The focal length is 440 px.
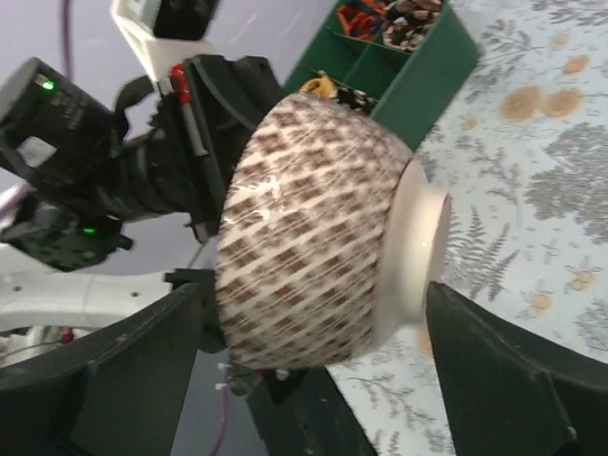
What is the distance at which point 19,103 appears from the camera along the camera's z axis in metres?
0.232

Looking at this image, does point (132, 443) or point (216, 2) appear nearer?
point (132, 443)

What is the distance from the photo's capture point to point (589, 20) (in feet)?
1.301

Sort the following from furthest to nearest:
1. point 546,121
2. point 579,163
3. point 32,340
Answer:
point 32,340
point 546,121
point 579,163

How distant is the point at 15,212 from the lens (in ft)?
1.123

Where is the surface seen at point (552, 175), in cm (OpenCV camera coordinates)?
(21.1, -4.4, 36.7)

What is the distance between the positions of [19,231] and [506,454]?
1.145 feet

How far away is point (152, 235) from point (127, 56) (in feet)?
0.995

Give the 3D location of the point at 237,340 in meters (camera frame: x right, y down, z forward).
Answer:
(-0.022, 0.038, 0.149)

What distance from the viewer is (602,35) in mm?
381

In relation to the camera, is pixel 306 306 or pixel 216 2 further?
pixel 216 2

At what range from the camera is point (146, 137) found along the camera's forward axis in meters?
0.275

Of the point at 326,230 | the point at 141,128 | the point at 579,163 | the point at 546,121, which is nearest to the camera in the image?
the point at 326,230

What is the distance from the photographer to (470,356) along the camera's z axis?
0.106m

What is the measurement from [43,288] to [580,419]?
0.520 m

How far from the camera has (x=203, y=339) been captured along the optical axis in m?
0.499

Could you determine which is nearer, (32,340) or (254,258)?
(254,258)

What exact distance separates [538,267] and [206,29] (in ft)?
0.985

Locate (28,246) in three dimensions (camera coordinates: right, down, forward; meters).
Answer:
(-0.207, 0.014, 0.336)

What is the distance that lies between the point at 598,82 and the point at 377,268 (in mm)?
354

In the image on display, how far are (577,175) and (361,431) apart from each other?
0.298m

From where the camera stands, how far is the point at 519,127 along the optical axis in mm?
411

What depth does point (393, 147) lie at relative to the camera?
156 mm
